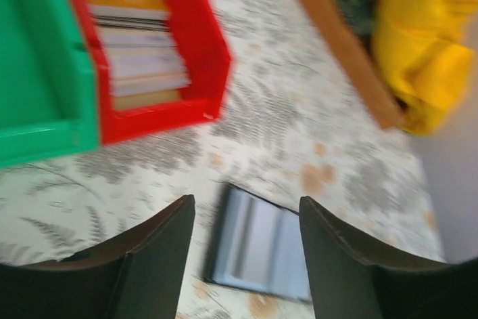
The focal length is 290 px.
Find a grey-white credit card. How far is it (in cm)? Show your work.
Position in the image: (255, 257)
Edge pixels: (256, 291), (274, 204)
Size in pixels = sqrt((274 - 256)^2 + (291 - 204)^2) = 89 px
True size ≈ 9.7 cm
Depth = focal length * true size / size in pixels = 290 * 9.7 / 89 = 31.6 cm
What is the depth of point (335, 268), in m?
0.087
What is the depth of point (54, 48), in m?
0.201
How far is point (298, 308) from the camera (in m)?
0.347
